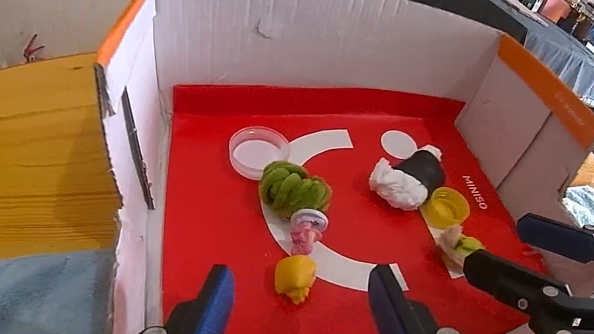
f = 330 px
Q1. If the black-and-white plush roll were nudged slightly to the right from the camera's view, would the black-and-white plush roll and the green woolly toy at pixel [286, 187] end up closer together or further apart?
A1. further apart

Q2. From the camera's view, would pushing the black-and-white plush roll on its right side make it slide toward the green woolly toy?
A2. yes

